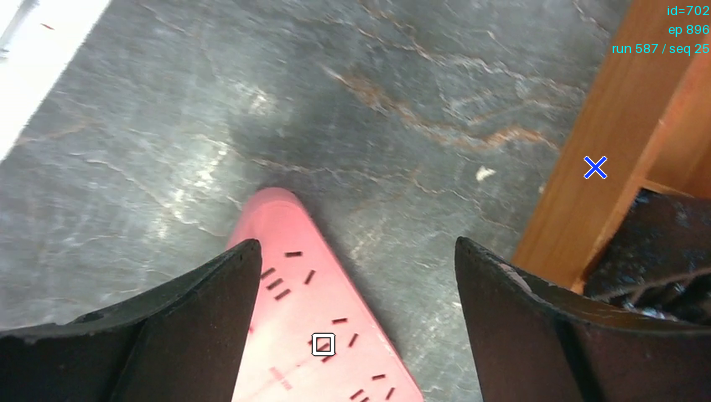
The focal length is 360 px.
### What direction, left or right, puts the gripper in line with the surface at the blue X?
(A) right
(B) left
(A)

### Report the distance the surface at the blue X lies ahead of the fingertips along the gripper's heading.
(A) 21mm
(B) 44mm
(B)

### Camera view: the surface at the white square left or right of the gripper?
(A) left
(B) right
(A)

